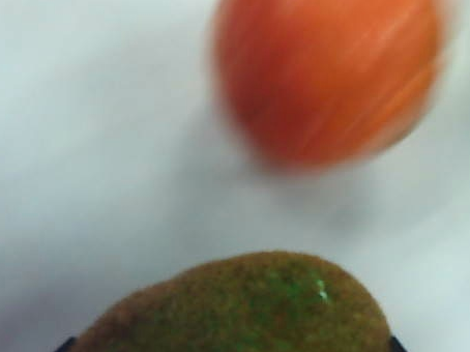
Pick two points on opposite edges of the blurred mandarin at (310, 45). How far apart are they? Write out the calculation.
Actual size ~ 6.3 cm
Endpoints: (214, 45), (442, 45)
Size in the image = 442 - 214 = 228 px
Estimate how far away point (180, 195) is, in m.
0.170
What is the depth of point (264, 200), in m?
0.173
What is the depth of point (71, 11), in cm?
18.6
